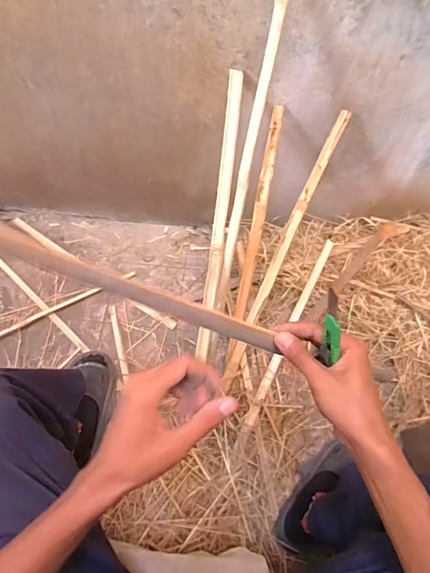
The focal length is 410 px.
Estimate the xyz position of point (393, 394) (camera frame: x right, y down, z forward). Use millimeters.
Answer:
(440, 266, 1001)

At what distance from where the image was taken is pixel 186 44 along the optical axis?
787 mm

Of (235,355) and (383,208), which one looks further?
(383,208)

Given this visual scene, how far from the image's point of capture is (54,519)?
0.362 meters

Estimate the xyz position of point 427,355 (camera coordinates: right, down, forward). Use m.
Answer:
(0.530, 0.173, 1.015)

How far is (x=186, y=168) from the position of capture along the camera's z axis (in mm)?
1056

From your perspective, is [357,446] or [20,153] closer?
[357,446]

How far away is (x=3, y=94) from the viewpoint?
2.937 feet

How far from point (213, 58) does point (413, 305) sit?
76.5 cm

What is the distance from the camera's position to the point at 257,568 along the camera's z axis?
65.7 cm

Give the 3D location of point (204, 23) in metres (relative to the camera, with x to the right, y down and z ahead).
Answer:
(-0.018, -0.482, 0.745)

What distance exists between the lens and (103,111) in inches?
36.54

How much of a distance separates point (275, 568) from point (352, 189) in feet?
2.941

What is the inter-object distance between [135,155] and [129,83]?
0.204 metres

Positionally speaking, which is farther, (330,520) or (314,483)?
(314,483)

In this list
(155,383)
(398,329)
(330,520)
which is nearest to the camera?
(155,383)

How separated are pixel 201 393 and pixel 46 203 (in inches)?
41.22

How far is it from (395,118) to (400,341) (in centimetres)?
53.5

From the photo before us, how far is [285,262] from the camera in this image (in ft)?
3.745

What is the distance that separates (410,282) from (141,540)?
0.875 meters

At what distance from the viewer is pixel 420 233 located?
3.599 ft

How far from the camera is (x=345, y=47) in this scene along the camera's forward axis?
0.750 meters

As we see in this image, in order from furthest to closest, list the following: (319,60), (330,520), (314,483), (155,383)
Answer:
(314,483) > (319,60) > (330,520) > (155,383)
